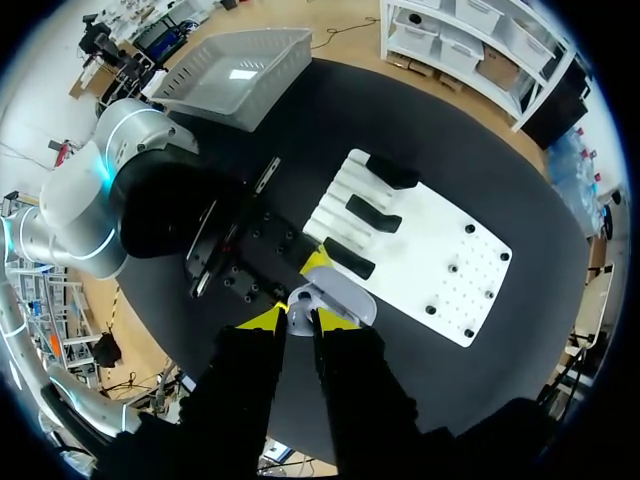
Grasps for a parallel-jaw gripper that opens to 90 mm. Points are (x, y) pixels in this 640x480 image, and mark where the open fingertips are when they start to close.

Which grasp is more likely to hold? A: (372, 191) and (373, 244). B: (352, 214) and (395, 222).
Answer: A

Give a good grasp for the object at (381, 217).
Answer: [[362, 232], [379, 202]]

